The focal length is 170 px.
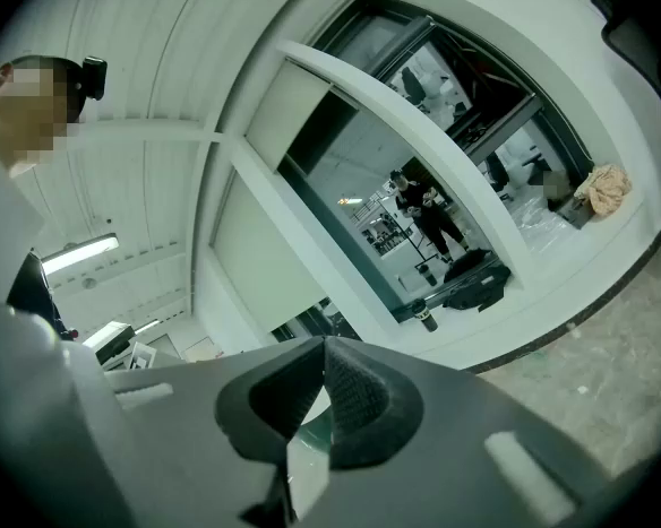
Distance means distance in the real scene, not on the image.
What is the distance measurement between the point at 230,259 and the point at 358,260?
1604 millimetres

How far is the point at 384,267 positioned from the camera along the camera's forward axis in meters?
1.381

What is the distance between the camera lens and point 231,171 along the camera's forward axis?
54.83 inches

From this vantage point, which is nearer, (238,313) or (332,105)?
(332,105)

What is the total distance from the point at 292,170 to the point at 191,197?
44.49 inches

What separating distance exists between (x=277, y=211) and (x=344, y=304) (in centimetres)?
74.8

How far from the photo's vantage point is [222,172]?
135.8cm

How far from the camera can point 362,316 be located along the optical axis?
1.013 m

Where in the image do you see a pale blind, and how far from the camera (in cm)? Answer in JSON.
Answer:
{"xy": [286, 115], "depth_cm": 90.2}

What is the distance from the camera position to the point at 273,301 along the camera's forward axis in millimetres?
1732

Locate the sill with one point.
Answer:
(563,274)

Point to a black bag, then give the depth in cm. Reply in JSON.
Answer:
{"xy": [472, 284], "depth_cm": 71.8}

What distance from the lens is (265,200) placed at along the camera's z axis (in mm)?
1110

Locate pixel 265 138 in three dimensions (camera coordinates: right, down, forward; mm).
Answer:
(-497, -950, 1060)

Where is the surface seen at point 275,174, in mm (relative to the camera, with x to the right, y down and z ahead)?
(-408, -660, 1135)

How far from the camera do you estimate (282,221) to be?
108.8 cm

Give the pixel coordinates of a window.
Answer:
(359, 180)

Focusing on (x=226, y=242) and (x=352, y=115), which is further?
(x=226, y=242)

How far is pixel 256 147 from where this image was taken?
113.8 centimetres

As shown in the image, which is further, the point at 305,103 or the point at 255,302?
the point at 255,302

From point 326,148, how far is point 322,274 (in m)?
1.046

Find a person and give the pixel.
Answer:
[426, 214]
